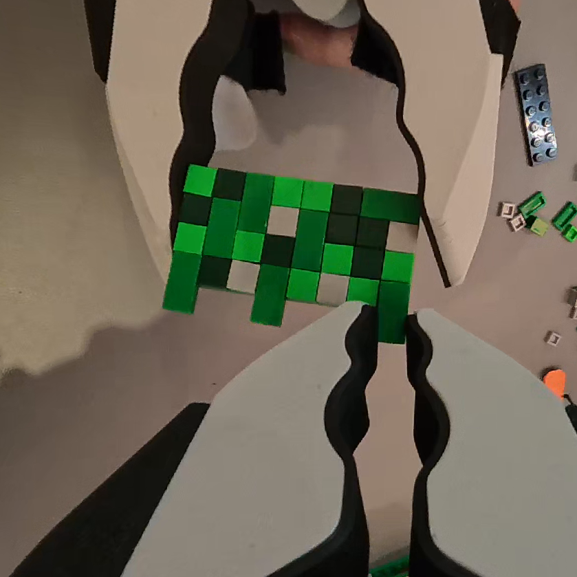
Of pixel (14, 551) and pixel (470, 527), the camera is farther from pixel (14, 551).
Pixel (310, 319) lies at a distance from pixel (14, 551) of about 0.208 metres.
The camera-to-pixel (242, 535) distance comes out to 0.071 metres.
